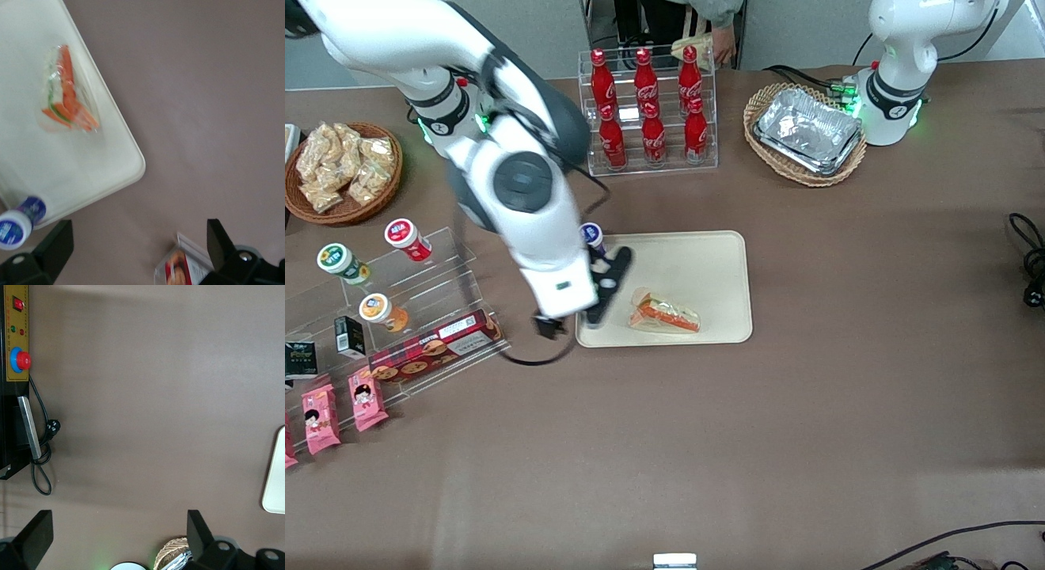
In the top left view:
Input: State whether the blue-and-white cap at pixel [14, 223] appears left or right of the gripper.
A. left B. right
Output: A
Input: Where does the tray at pixel [5, 107] sit laterally compared with the fingertips?
A. left by 25.5 cm B. right by 25.5 cm
Output: A
Input: Find the distance between the blue-and-white cap at pixel [14, 223] and the camera.
A. 16.2 cm B. 34.6 cm
Output: B
Input: Along the approach vector, what's the offset from the TCP to the tray at pixel [5, 107]?
A. 8.3 cm B. 14.5 cm C. 25.3 cm
Output: C
Input: vertical distance from gripper axis to the tray at pixel [5, 107] (end-effector frame)?
A. up by 8.4 cm B. down by 8.4 cm
Output: A
